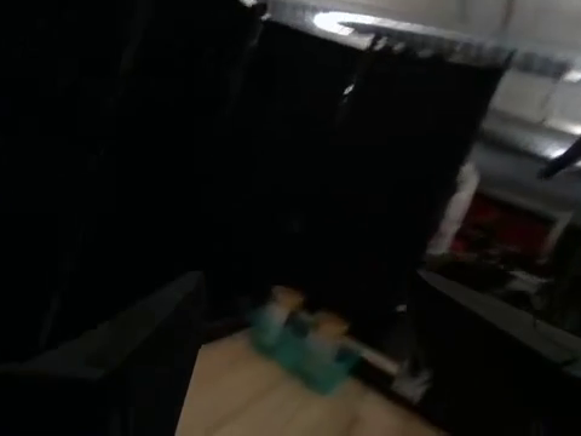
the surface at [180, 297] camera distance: 0.08 metres
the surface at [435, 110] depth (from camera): 1.38 metres
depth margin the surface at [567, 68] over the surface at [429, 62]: 1.98 metres
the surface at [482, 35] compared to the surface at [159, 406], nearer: the surface at [159, 406]
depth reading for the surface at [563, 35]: 3.20 metres
